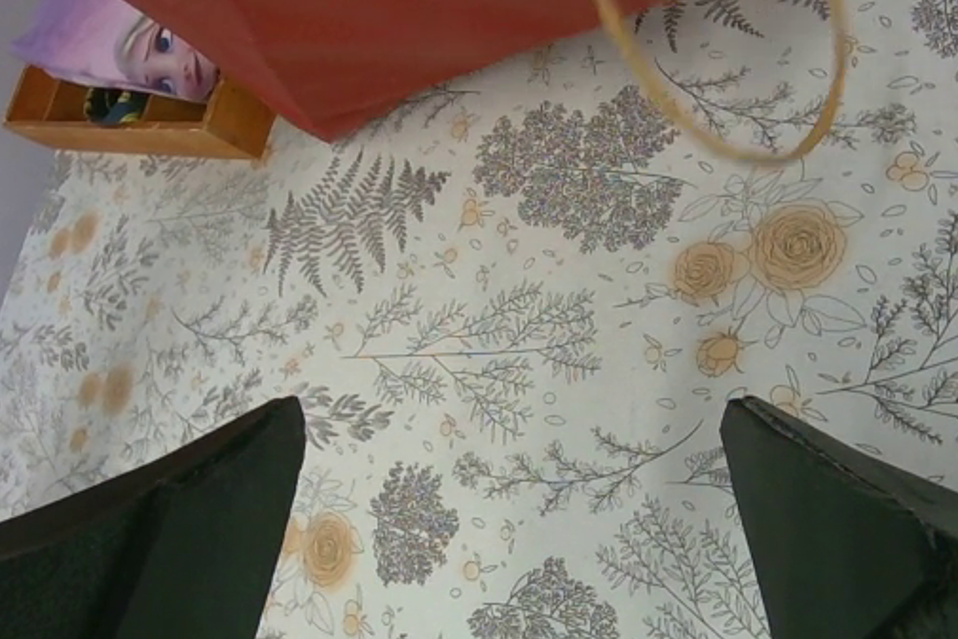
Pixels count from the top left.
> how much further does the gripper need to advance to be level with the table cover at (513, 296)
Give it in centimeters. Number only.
17.7
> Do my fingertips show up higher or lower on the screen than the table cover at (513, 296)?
lower
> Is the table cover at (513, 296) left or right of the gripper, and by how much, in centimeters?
0.2 to the left
